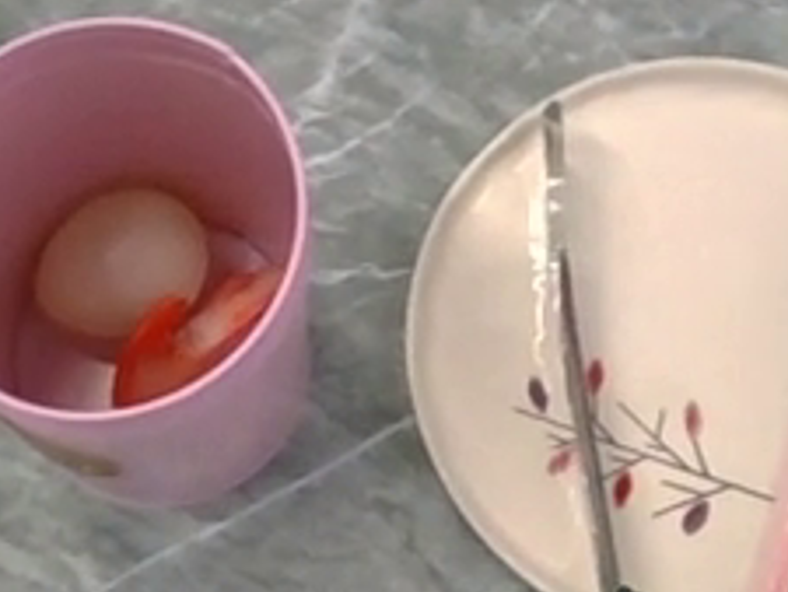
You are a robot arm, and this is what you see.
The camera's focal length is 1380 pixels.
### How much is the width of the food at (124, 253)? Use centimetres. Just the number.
4.1

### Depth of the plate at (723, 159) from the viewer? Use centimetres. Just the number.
49.1

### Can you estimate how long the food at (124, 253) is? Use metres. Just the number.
0.058

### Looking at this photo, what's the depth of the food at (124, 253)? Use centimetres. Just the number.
45.4

